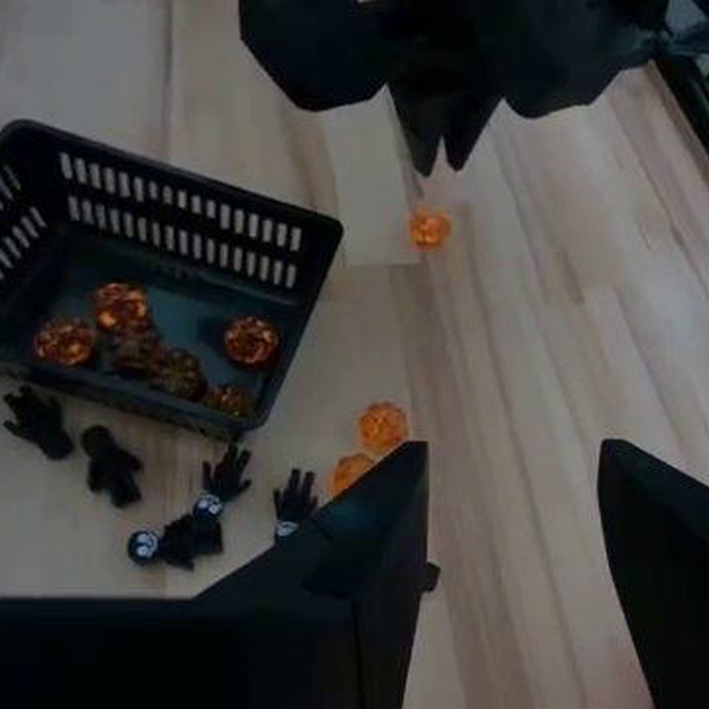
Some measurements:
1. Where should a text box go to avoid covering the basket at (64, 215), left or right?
Right
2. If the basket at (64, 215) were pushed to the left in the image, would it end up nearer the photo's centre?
No
